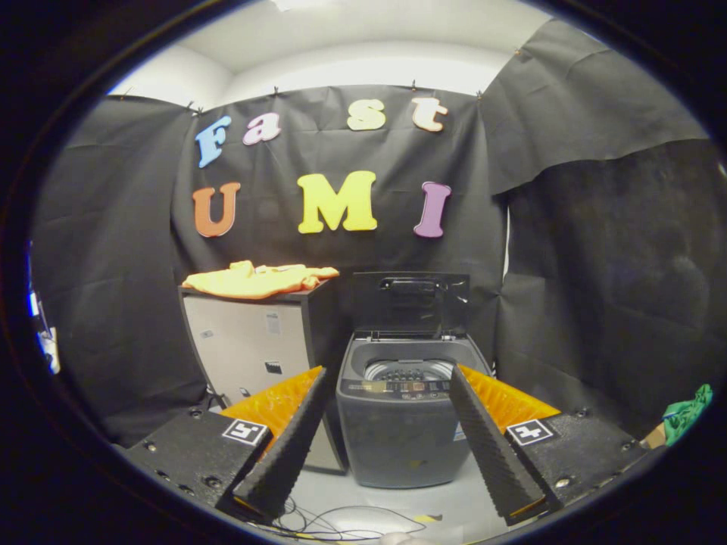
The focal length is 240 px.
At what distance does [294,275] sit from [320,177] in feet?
2.175

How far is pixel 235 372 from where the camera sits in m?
0.534

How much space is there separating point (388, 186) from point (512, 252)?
653 millimetres

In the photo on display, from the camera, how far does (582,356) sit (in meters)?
0.498

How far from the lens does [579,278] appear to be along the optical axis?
53.6 cm

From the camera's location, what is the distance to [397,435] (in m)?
0.473

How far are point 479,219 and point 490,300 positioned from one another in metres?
0.424

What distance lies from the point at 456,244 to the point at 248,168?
108.9cm

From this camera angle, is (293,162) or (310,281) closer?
(310,281)

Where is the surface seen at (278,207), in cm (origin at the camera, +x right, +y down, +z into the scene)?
(-39.6, -33.6, 103.4)

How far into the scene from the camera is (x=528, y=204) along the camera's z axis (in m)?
0.773

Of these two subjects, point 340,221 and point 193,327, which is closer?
point 193,327

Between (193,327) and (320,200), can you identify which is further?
(320,200)

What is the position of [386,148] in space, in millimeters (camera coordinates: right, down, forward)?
(89, -664, 999)

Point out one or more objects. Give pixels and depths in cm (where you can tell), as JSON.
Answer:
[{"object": "pale cabinet", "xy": [252, 349], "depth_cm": 51.3}, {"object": "dark grey top-loading washing machine", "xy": [398, 413], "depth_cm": 45.6}, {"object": "orange-yellow garment", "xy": [259, 278], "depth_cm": 56.7}, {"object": "green cloth", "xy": [689, 413]}]

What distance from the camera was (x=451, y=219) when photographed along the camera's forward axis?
104.8 centimetres

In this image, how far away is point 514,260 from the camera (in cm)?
92.2

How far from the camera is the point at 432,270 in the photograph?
1097 mm
